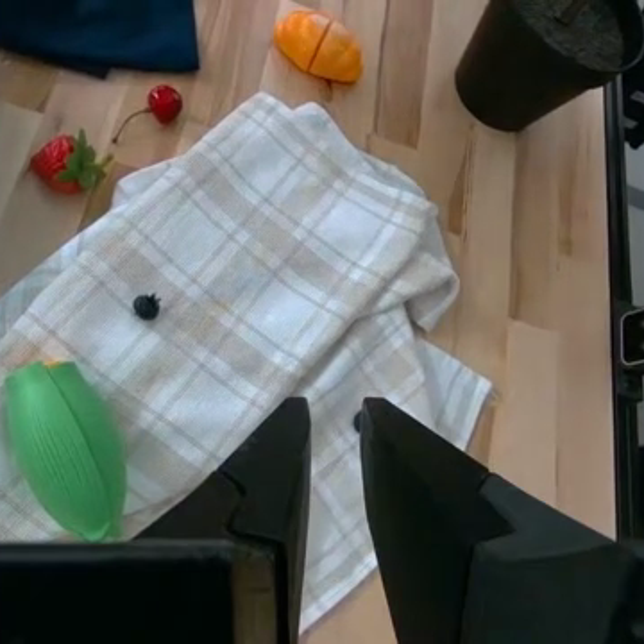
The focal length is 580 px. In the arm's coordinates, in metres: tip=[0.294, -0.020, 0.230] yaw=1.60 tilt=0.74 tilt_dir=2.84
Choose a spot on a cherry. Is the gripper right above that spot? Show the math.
Cherry: at (163, 102)
Going straight down, the gripper lands at: (192, 501)
Offset right in the picture: about -0.035 m
Offset up in the picture: about 0.254 m
Picture right, in the arm's axes = (cos(yaw), sin(yaw)) = (cos(1.60), sin(1.60)) = (-0.029, 1.000)
Picture up, in the arm's axes = (-sin(yaw), cos(yaw)) = (-1.000, -0.029)
Move = offset right * picture right + offset up * picture up = -0.035 * (-0.029, 1.000) + 0.254 * (-1.000, -0.029) = (-0.253, -0.042) m
New position = tip + move = (0.294, -0.020) + (-0.253, -0.042) = (0.041, -0.062) m
Distance to move = sqrt((-0.253)^2 + (-0.042)^2) = 0.256 m
Lined up (within 0.02 m)? 0.256 >= 0.02, so no
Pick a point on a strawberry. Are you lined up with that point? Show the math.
Strawberry: at (59, 161)
Going straight down, the gripper lands at: (192, 501)
Offset right in the picture: about -0.092 m
Offset up in the picture: about 0.191 m
Picture right, in the arm's axes = (cos(yaw), sin(yaw)) = (cos(1.60), sin(1.60)) = (-0.029, 1.000)
Picture up, in the arm's axes = (-sin(yaw), cos(yaw)) = (-1.000, -0.029)
Move = offset right * picture right + offset up * picture up = -0.092 * (-0.029, 1.000) + 0.191 * (-1.000, -0.029) = (-0.188, -0.098) m
New position = tip + move = (0.294, -0.020) + (-0.188, -0.098) = (0.106, -0.118) m
Distance to move = sqrt((-0.188)^2 + (-0.098)^2) = 0.212 m
Lined up (within 0.02 m)? 0.212 >= 0.02, so no
